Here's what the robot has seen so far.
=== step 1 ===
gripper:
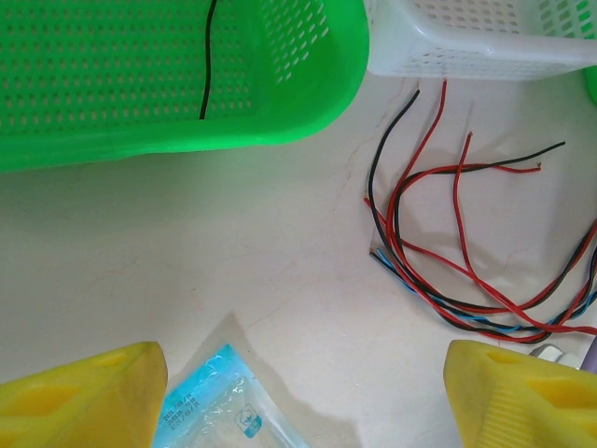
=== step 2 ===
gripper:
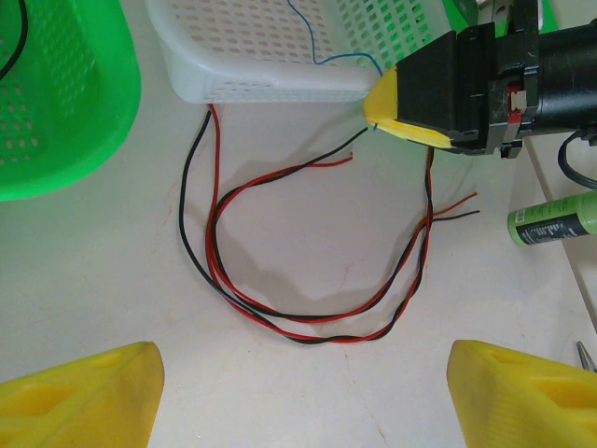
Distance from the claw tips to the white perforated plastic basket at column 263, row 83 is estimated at 6.7 inches.
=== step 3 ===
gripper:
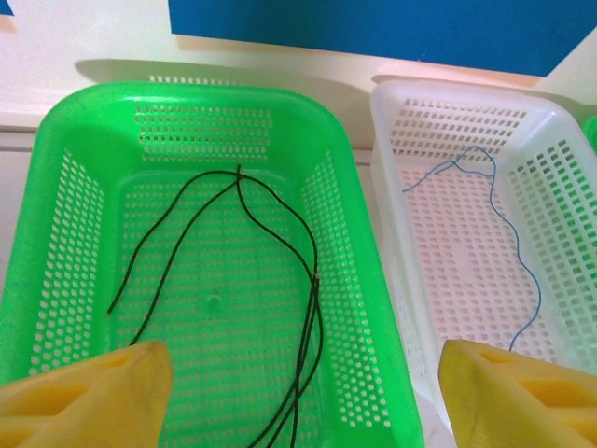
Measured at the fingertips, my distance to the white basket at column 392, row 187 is 10.3 inches.
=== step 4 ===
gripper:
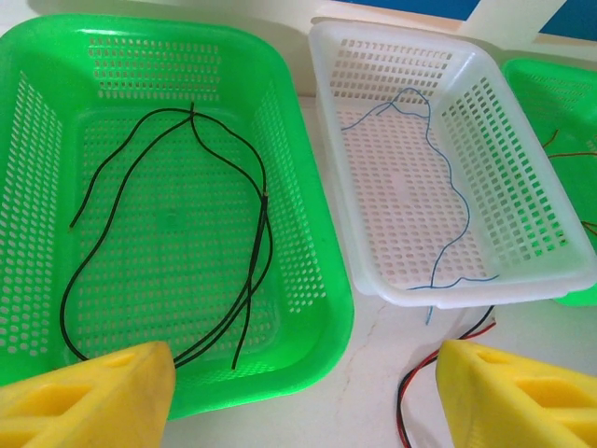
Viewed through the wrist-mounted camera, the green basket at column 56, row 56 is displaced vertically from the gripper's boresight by 2.6 inches up.
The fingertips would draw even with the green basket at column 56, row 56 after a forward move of 12.6 inches.
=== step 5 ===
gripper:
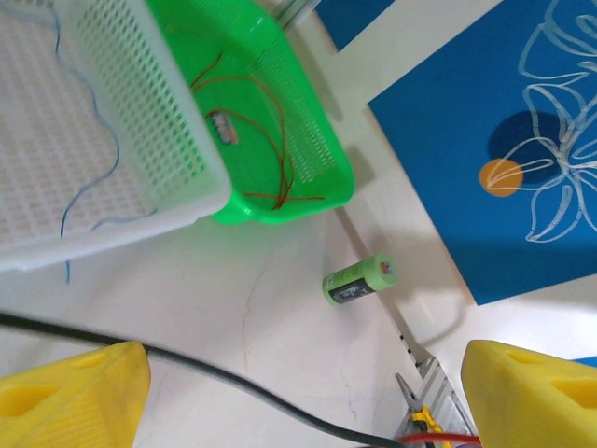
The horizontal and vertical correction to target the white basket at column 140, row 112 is 7.3 inches left and 0.2 inches up.
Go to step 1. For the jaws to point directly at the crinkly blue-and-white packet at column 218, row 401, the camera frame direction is down.
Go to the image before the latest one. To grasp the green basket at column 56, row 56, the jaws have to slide left.
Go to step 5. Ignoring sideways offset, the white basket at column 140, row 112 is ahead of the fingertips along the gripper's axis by 14.2 inches.
